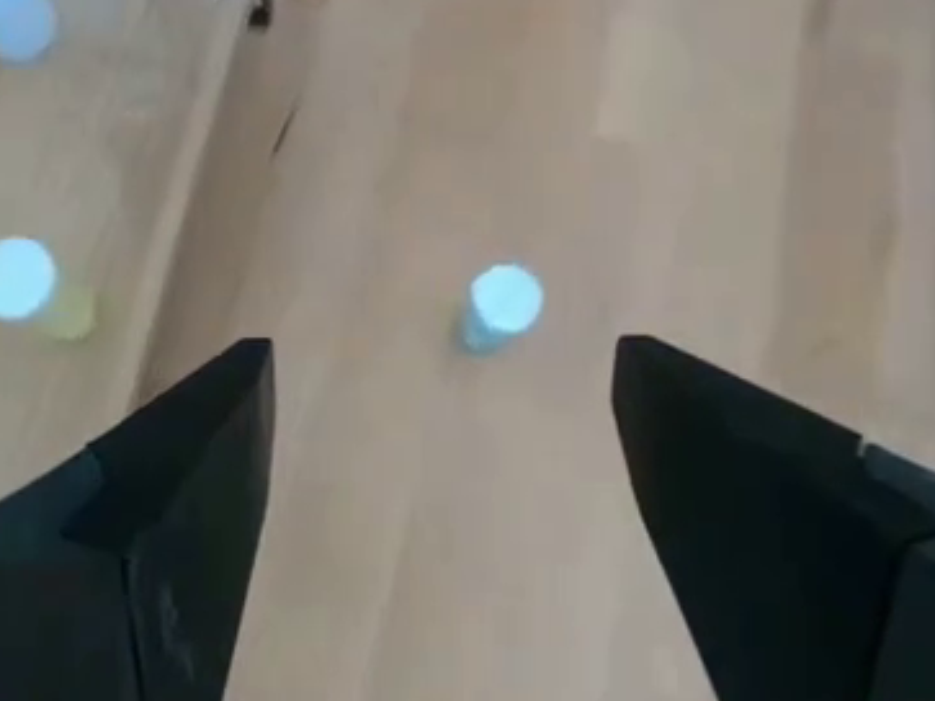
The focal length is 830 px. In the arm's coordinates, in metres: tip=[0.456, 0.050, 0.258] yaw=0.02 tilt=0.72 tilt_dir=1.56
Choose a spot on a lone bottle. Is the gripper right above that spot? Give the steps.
Lone bottle: at (503, 307)
Going straight down, the gripper lands at: (373, 498)
Offset right in the picture ≈ 0.046 m
Offset up in the picture ≈ 0.065 m
Picture right, in the arm's axes = (cos(yaw), sin(yaw)) = (cos(0.02), sin(0.02)) = (1.000, 0.020)
Picture up, in the arm's axes = (-sin(yaw), cos(yaw)) = (-0.020, 1.000)
Move = offset right × picture right + offset up × picture up = 0.046 × (1.000, 0.020) + 0.065 × (-0.020, 1.000) = (0.045, 0.066) m
Target = tip + move = (0.456, 0.050) + (0.045, 0.066) = (0.501, 0.116) m
Distance to move = √(0.045² + 0.066²) = 0.080 m
Lined up (within 0.02 m)? 0.080 ≥ 0.02, so no
